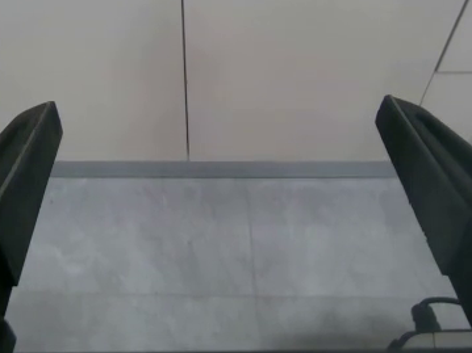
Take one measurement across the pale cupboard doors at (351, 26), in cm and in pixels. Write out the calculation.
Real span ≈ 40.8 cm
Edge pixels: (187, 26), (452, 26)
Span in the image = 452 - 187 = 265 px
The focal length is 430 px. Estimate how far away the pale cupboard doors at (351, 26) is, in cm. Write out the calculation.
Distance from the camera = focal length * real span / span in the image = 430 * 40.8 / 265 = 66.2 cm
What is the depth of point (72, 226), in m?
0.91
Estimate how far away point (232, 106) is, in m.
0.78
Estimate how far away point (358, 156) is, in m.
0.86
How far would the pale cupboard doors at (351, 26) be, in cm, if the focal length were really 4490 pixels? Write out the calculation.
Distance from the camera = focal length * real span / span in the image = 4490 * 40.8 / 265 = 691.3 cm
